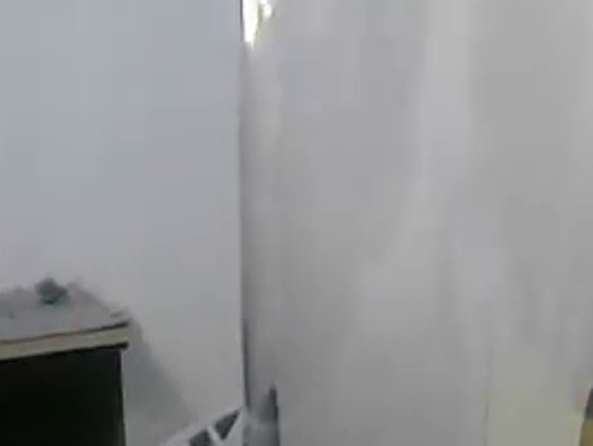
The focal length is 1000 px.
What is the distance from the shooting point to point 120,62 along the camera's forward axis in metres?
1.50

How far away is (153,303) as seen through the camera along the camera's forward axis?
152.5 cm

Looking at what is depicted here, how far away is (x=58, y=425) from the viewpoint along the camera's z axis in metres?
1.43

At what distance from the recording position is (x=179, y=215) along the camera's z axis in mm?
1469

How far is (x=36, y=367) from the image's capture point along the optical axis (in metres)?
1.42

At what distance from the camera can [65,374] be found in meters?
1.43

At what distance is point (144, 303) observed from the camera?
153.5 cm

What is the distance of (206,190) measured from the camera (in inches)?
56.56

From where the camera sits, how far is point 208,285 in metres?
1.47
